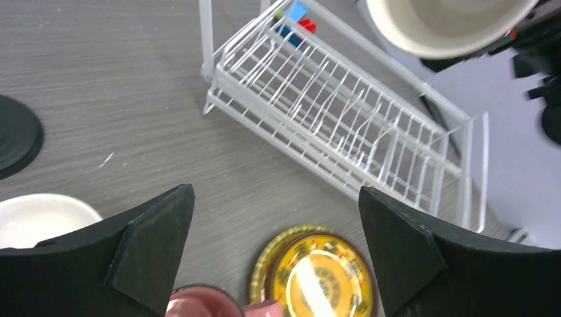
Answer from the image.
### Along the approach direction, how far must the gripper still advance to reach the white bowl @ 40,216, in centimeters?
Projected onto the approach axis, the distance from the fingertips to the white bowl @ 40,216 comes to 4.7 centimeters.

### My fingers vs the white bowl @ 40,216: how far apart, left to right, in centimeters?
To line the gripper up with the white bowl @ 40,216, it needs to move 22.0 centimeters to the left.

